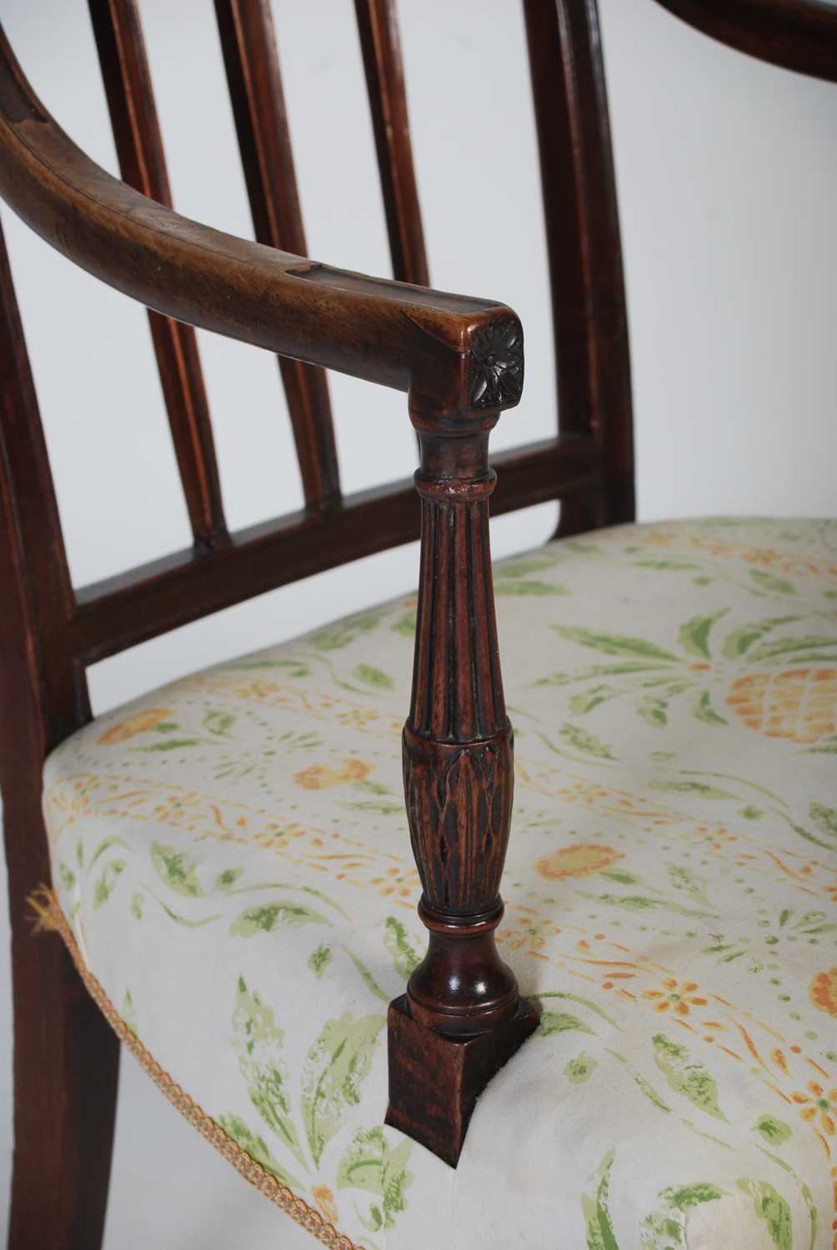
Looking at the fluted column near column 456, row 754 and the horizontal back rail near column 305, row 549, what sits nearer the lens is the fluted column.
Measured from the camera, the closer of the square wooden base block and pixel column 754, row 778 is the square wooden base block.
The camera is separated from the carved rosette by 69.9 centimeters.
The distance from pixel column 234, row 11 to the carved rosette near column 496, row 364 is 42.5 centimeters.
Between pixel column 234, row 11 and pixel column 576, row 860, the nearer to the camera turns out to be pixel column 576, row 860.
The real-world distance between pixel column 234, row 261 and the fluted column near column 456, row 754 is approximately 18.2 centimeters.
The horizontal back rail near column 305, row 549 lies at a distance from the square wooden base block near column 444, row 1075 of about 38.8 centimeters.
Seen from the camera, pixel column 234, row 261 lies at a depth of 77.6 centimeters.
